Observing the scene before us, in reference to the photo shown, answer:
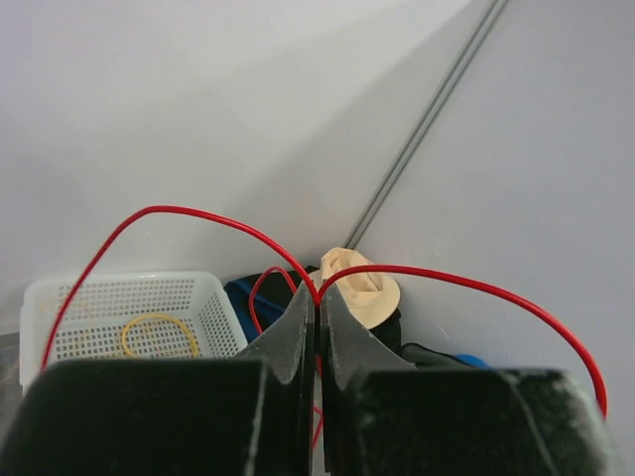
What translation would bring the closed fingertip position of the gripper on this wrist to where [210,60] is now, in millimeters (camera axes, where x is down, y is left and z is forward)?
(-290, 169, 439)

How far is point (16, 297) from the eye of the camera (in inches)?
26.68

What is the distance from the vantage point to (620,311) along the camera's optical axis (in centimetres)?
69.3

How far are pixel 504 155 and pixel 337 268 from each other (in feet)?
1.539

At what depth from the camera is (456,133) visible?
0.908 m

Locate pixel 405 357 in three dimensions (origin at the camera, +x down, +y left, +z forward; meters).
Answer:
(0.280, -0.195, 0.920)

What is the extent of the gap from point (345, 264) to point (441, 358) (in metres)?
0.321

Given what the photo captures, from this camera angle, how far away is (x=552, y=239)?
0.771 metres

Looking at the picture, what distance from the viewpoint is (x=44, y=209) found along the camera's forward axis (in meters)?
0.602

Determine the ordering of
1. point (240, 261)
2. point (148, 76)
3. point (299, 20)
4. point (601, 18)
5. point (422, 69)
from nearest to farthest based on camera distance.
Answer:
point (148, 76) < point (299, 20) < point (601, 18) < point (422, 69) < point (240, 261)

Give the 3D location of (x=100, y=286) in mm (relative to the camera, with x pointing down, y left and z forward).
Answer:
(89, 423, 735)

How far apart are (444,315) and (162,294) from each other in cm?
65.9

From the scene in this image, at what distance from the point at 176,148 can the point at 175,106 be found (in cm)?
7.5

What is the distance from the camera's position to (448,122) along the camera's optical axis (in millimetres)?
922

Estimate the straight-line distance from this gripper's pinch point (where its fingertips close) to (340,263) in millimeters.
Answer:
870

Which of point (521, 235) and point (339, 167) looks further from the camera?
point (339, 167)

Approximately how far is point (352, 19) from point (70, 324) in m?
0.763

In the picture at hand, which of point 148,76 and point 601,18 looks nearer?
point 148,76

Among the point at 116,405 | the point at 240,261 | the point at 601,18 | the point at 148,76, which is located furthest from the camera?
the point at 240,261

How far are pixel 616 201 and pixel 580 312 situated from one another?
0.712 feet

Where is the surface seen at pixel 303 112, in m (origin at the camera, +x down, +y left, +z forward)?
(-0.245, 0.039, 0.752)

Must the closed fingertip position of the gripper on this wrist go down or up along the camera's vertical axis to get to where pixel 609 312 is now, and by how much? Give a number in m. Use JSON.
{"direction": "down", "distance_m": 0.117}

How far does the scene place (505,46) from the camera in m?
0.815

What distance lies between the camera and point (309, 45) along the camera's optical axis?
65.9cm

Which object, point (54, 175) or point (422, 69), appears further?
point (422, 69)

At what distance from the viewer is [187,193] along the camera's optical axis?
2.399 feet

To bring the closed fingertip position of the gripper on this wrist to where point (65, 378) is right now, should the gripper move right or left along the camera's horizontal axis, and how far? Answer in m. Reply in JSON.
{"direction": "left", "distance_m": 0.020}
